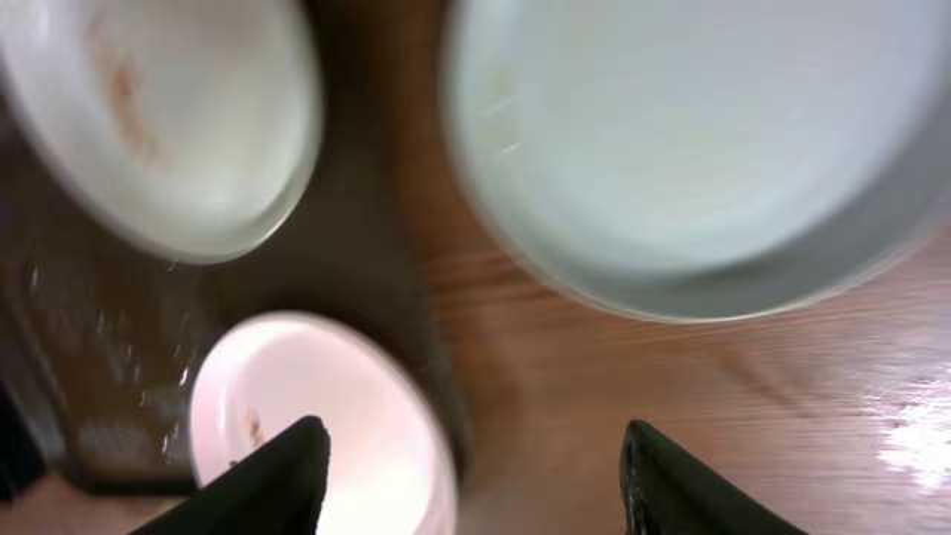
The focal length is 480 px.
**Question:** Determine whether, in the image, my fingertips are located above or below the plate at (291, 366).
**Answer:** In the image, the fingertips are below the plate at (291, 366).

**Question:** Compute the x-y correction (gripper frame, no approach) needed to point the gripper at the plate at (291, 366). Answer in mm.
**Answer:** You'd move 113 millimetres left and 111 millimetres down.

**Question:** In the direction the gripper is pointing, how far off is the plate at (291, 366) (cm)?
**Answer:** Approx. 17.5 centimetres.

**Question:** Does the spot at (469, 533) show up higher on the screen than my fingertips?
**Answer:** No.

